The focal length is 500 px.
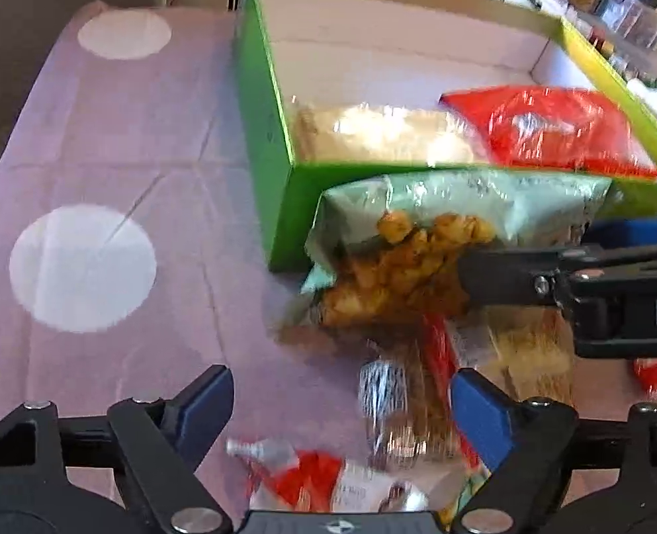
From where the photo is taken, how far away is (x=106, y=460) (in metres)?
0.087

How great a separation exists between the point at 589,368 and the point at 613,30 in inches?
109.15

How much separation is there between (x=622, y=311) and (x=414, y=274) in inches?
2.92

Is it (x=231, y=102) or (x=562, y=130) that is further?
(x=231, y=102)

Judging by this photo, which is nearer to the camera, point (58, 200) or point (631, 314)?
point (631, 314)

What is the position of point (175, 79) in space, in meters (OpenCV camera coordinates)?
(-0.098, -0.119, 0.291)

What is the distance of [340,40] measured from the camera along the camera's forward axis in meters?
0.345

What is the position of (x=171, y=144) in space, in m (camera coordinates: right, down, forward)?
(-0.087, -0.067, 0.257)

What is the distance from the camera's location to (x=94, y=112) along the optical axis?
0.258 meters

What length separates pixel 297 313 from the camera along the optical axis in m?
0.207

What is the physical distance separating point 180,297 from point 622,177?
8.89 inches

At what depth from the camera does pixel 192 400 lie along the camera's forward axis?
11.4 cm

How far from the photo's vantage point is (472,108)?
0.301 m

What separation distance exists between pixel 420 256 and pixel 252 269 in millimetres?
93

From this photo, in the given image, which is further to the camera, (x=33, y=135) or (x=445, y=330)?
(x=33, y=135)

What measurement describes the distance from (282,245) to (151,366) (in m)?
0.075

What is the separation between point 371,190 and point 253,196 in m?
0.106

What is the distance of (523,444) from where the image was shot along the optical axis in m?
0.080

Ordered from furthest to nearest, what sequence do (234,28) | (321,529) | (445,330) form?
(234,28) → (445,330) → (321,529)

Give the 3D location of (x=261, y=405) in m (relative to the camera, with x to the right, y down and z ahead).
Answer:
(-0.027, 0.054, 0.190)

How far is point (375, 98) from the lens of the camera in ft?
1.056

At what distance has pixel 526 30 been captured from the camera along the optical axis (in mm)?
366

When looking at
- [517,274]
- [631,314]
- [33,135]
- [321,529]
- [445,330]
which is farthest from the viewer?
[33,135]
